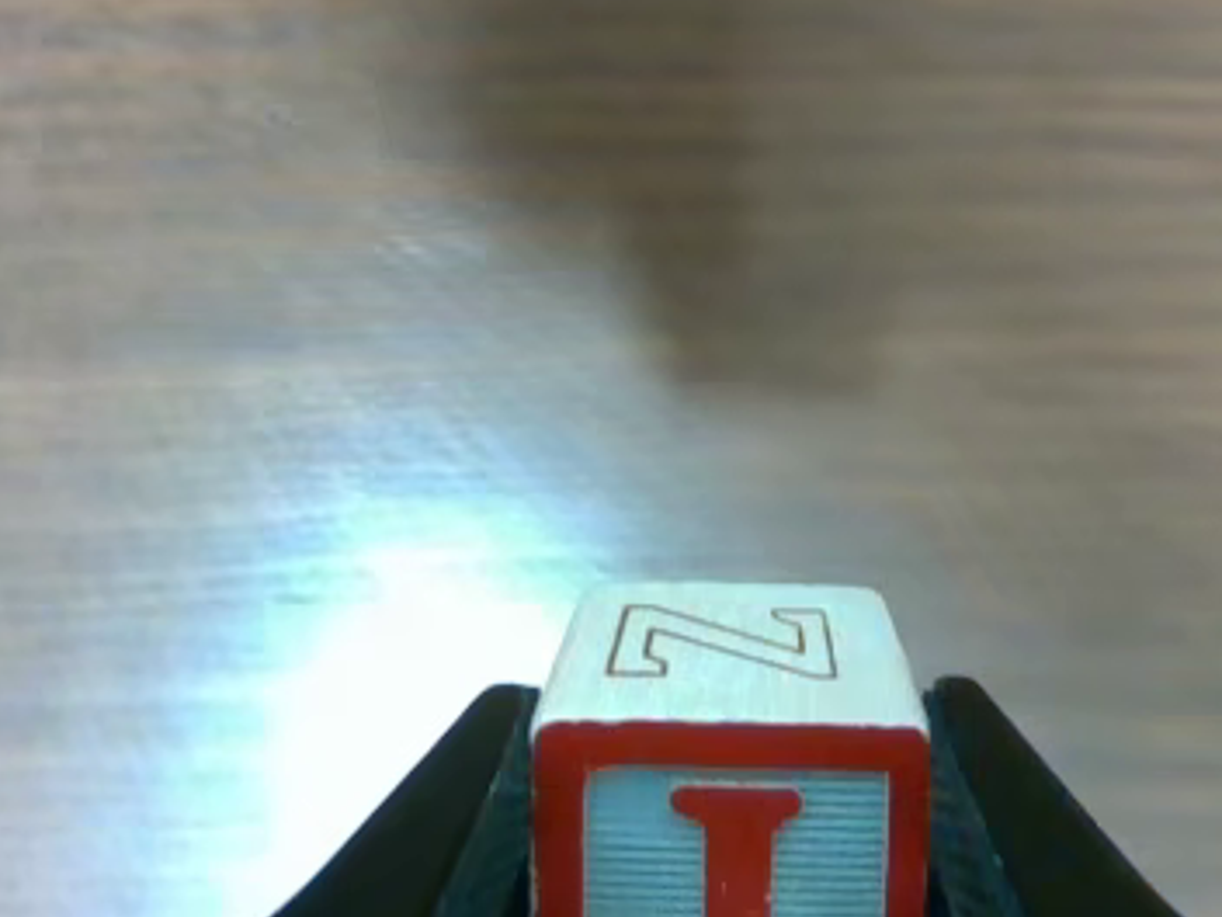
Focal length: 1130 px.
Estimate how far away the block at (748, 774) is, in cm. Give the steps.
Real size ≈ 2.8 cm
Edges: (532, 774), (928, 774)
Apparent size = 928 - 532 = 396 px
Depth = focal length × real size / apparent size = 1130 × 2.8 / 396 = 8.0 cm
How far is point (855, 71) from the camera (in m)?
0.158
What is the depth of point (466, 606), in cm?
16.7
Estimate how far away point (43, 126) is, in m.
0.149
